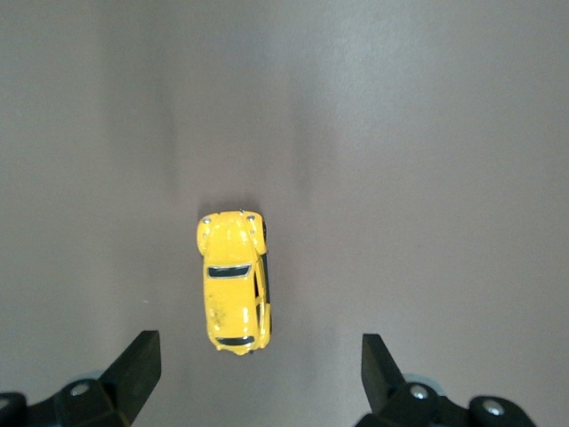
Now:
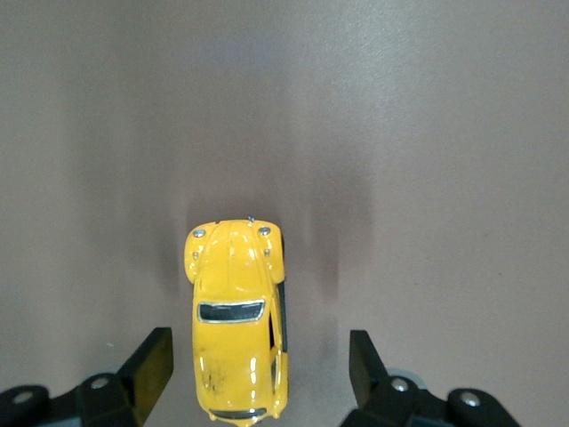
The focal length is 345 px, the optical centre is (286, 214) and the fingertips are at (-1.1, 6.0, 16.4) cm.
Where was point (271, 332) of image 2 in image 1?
[256, 285]
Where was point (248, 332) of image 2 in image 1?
[240, 284]
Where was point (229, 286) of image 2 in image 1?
[227, 255]
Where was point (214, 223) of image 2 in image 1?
[217, 214]
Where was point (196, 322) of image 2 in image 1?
[206, 279]
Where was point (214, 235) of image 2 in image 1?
[217, 221]
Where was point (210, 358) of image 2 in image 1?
[215, 301]
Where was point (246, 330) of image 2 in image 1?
[239, 283]
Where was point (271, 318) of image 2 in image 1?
[256, 276]
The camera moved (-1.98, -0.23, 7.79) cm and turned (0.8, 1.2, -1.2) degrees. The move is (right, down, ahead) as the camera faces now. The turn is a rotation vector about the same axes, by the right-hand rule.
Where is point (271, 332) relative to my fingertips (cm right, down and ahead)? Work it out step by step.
Same point in image 1: (256, 285)
Lens distortion: small
Without the rotation = (256, 285) rotated by (-0.8, -1.2, 1.2) degrees = (247, 289)
Shift in y = 289 - 332 = -43 px
Pixels from centre = 289 - 214 = 75 px
Depth = (focal length * move down - pixels from centre * move ahead) / shift = (345 * (-0.23) - 75 * 7.79) / (-43) = (-79.35 - 584.25) / (-43) = -663.6 / (-43) = 15.4 cm
Right of the camera = (x - centre x) * depth / focal length = (271 - 286) * 15.4 / 345 = -0.7 cm
Down from the camera = (y - centre y) * depth / focal length = (332 - 214) * 15.4 / 345 = 5.3 cm
From the fingertips = (right, down, depth) - fingertips = (-0.7, 5.3, 15.4) - (-1.1, 6.0, 16.4) = (0.4, -0.7, -1.0) cm
Between the fingers? yes
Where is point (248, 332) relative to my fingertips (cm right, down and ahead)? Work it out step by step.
Same point in image 1: (240, 284)
Lens distortion: small
Without the rotation = (240, 284) rotated by (-0.8, -1.2, 1.2) degrees = (231, 288)
Shift in y = 288 - 332 = -44 px
Pixels from centre = 288 - 214 = 74 px
Depth = (focal length * move down - pixels from centre * move ahead) / shift = (345 * (-0.23) - 74 * 7.79) / (-44) = (-79.35 - 576.46) / (-44) = -655.81 / (-44) = 14.9 cm
Right of the camera = (x - centre x) * depth / focal length = (248 - 286) * 14.9 / 345 = -1.6 cm
Down from the camera = (y - centre y) * depth / focal length = (332 - 214) * 14.9 / 345 = 5.1 cm
From the fingertips = (right, down, depth) - fingertips = (-1.6, 5.1, 14.9) - (-1.1, 6.0, 16.4) = (-0.5, -0.9, -1.5) cm
Between the fingers? maybe
